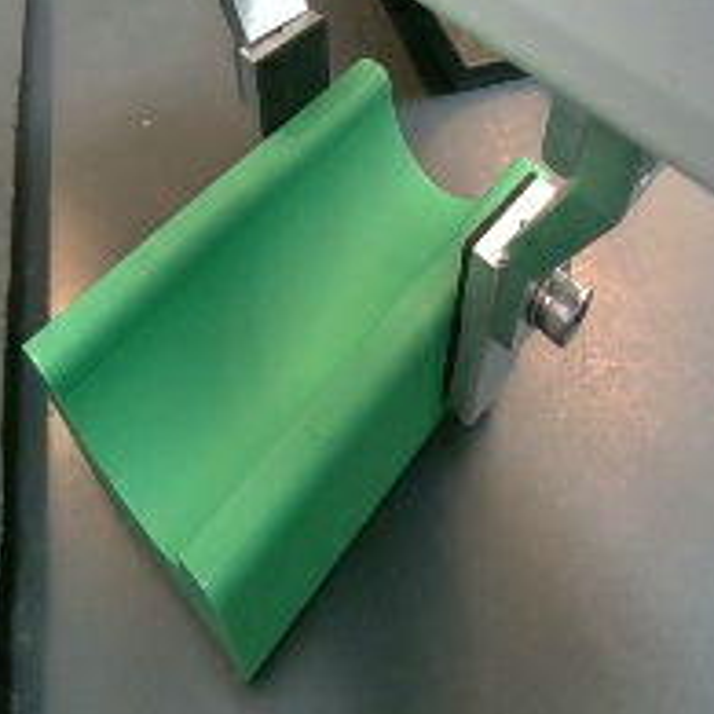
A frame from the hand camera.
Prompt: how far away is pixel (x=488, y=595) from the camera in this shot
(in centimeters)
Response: 12cm from the camera.

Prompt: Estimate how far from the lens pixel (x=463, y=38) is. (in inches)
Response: Pixel (x=463, y=38) sits about 8in away.

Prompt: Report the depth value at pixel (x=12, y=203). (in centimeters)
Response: That's 16cm.

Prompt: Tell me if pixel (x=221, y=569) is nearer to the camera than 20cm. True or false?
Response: true

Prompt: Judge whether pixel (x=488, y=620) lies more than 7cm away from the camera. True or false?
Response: true

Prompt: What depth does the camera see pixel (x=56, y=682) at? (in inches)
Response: The camera is 4in from pixel (x=56, y=682).

